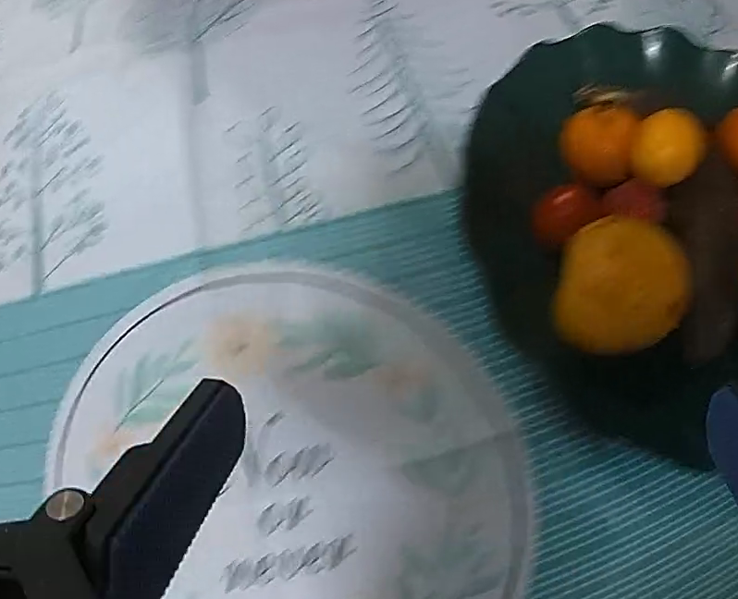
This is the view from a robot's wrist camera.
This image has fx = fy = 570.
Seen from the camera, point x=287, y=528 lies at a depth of 8.1 inches.
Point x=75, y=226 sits 10.0 inches from the camera.
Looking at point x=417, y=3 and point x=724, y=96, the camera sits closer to point x=724, y=96.
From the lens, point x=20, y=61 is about 11.7 inches away.
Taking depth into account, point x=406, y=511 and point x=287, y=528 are 1.8 inches apart.
